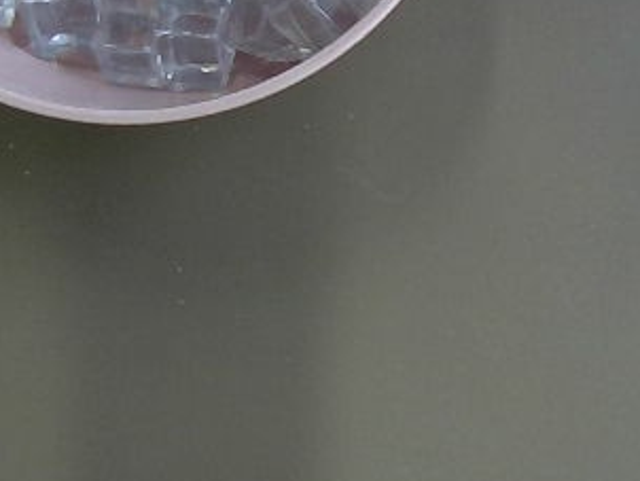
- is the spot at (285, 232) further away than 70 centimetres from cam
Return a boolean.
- false
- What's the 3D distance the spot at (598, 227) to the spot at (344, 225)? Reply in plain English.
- Straight line: 9.4 centimetres.
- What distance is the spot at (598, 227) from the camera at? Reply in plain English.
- It's roughly 35.3 centimetres from the lens.
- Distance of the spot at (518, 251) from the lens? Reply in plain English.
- I'd say 35.7 centimetres.
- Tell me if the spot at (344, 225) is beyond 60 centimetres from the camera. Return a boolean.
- false
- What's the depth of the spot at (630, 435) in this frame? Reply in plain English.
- Estimated at 35.3 centimetres.
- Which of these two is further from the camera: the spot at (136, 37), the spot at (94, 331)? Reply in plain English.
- The spot at (94, 331), I'd say.
